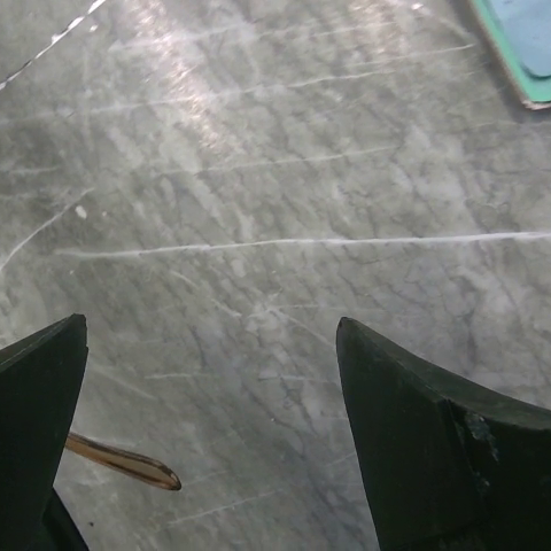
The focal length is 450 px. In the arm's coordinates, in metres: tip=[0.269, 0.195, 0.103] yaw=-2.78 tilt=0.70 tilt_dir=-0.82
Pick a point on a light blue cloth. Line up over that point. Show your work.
Light blue cloth: pixel (544, 29)
Where the gripper would land: (271, 269)
Offset right in the picture ~ 0.105 m
Offset up in the picture ~ 0.102 m
Picture right, in the arm's axes = (cos(yaw), sin(yaw)) = (cos(-2.78), sin(-2.78)) = (-0.935, -0.354)
Picture up, in the arm's axes = (-sin(yaw), cos(yaw)) = (0.354, -0.935)
Move = offset right * picture right + offset up * picture up = 0.105 * (-0.935, -0.354) + 0.102 * (0.354, -0.935) = (-0.062, -0.133) m
New position = tip + move = (0.269, 0.195) + (-0.062, -0.133) = (0.207, 0.062) m
Length of the move = sqrt((-0.062)**2 + (-0.133)**2) = 0.147 m
Lined up before the move (within 0.02 m)? 0.147 >= 0.02, so no
